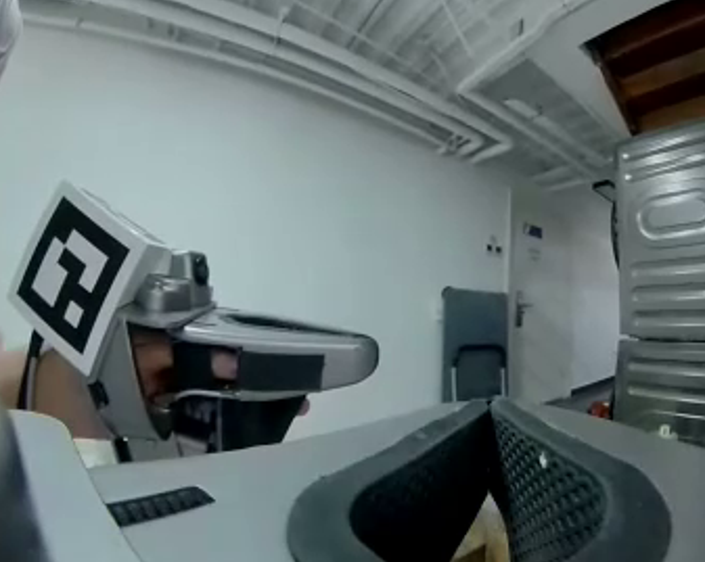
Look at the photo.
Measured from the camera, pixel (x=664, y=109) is 1.0 meters away.
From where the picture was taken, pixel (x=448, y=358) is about 2.0 meters away.
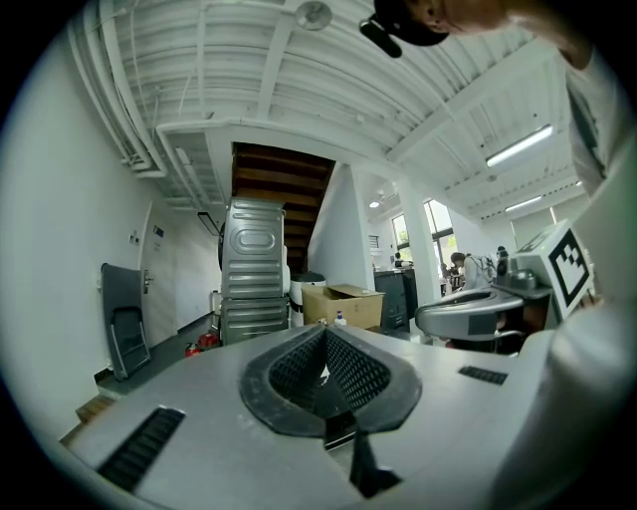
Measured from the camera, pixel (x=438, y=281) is 1.6 meters away.
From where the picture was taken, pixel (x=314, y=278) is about 1.9 meters away.
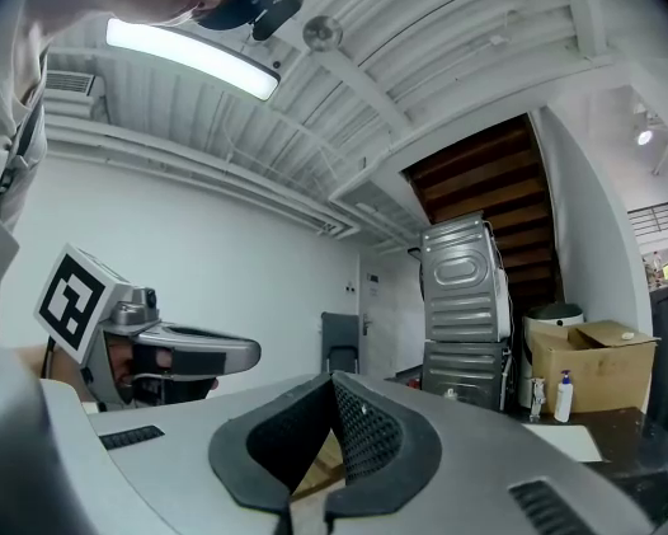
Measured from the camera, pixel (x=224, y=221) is 1.8 meters away.
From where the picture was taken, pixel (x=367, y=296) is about 3.1 meters away.
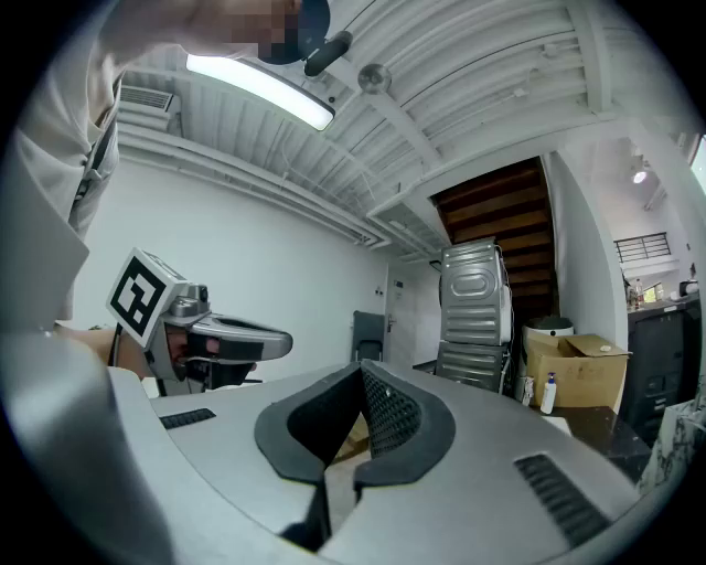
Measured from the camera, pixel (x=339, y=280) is 2.4 meters away.
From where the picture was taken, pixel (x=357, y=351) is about 2.2 meters away.
